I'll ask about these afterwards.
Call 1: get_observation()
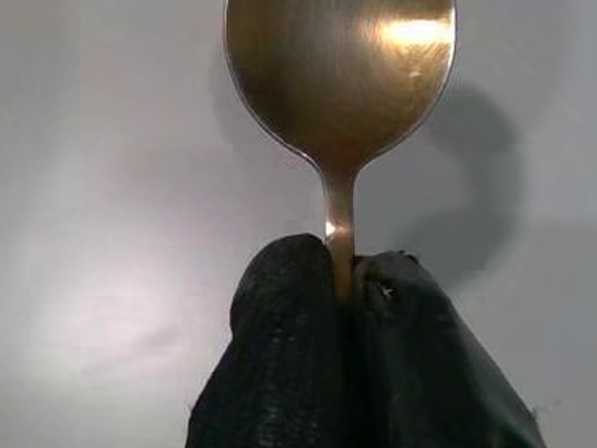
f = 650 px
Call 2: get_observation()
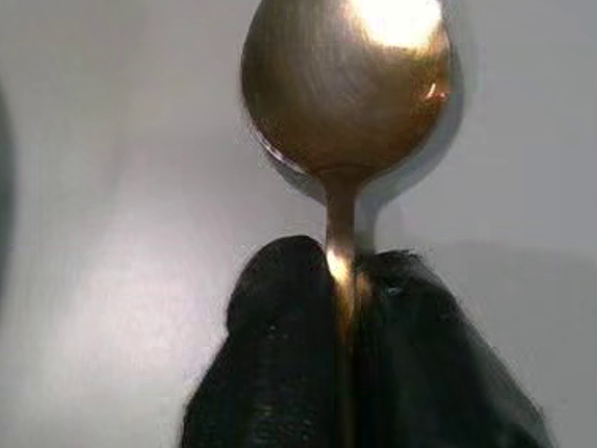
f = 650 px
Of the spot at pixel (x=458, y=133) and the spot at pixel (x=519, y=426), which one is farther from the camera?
The spot at pixel (x=458, y=133).
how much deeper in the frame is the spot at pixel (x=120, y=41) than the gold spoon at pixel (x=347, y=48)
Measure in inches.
1.0 inches.
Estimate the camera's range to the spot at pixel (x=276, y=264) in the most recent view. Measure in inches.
3.5 inches.
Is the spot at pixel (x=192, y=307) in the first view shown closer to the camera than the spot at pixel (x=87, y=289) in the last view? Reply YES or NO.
NO.
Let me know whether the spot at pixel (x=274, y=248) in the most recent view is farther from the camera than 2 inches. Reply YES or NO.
YES.
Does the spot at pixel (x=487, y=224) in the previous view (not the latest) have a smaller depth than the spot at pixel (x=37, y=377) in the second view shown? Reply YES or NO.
NO.
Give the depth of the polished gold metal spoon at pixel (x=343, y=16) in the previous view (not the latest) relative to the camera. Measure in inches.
4.4 inches.
